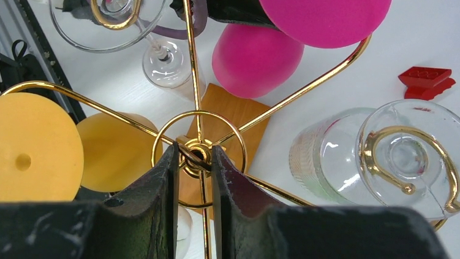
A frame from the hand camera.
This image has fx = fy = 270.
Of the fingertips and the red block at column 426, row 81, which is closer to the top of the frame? the red block at column 426, row 81
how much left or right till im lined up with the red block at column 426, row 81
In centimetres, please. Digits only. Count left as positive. -35.2
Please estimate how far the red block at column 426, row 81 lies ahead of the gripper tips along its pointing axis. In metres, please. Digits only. 0.221
